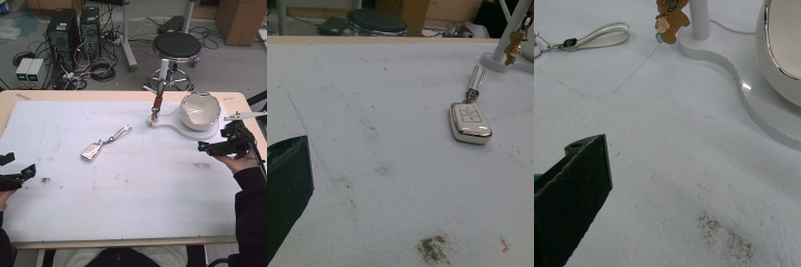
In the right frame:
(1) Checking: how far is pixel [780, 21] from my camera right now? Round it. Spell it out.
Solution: Twenty-one centimetres
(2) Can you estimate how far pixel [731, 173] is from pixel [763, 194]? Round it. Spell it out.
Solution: Three centimetres
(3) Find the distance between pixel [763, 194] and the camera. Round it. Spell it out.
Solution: Nineteen centimetres
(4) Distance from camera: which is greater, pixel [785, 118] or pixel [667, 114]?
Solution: Pixel [667, 114]
